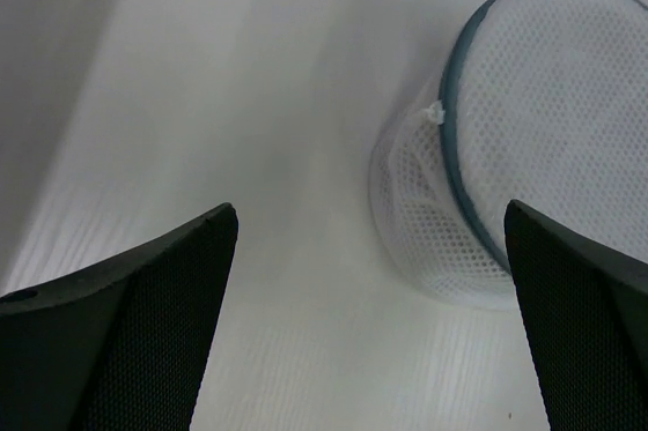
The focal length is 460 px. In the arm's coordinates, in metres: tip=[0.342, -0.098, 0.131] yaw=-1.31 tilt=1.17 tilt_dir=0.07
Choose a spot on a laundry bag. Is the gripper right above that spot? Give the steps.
Laundry bag: at (568, 104)
Where the gripper would land: (277, 237)
Error right in the image ≈ 0.107 m
Error up in the image ≈ 0.056 m
Image right, in the arm's axes = (cos(yaw), sin(yaw)) = (cos(-1.31), sin(-1.31)) = (0.258, -0.966)
Image up, in the arm's axes = (-sin(yaw), cos(yaw)) = (0.966, 0.258)
Move = error right × image right + error up × image up = 0.107 × (0.258, -0.966) + 0.056 × (0.966, 0.258) = (0.082, -0.089) m
Target = tip + move = (0.342, -0.098) + (0.082, -0.089) = (0.424, -0.187) m
Distance to move = √(0.082² + (-0.089)²) = 0.121 m
Lined up (within 0.02 m)? 0.121 ≥ 0.02, so no
